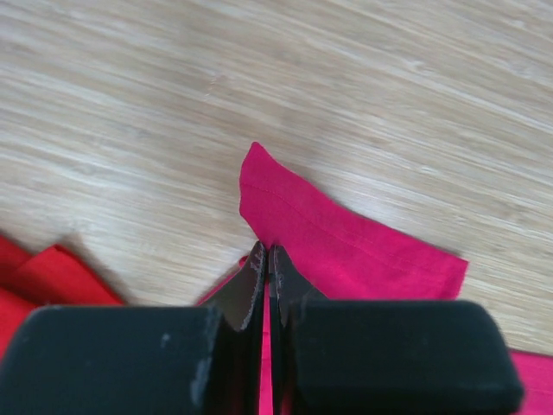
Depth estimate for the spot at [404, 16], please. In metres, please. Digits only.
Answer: 0.177
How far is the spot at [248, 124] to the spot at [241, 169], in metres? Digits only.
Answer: 0.025
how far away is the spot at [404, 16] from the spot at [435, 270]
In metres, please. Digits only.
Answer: 0.151
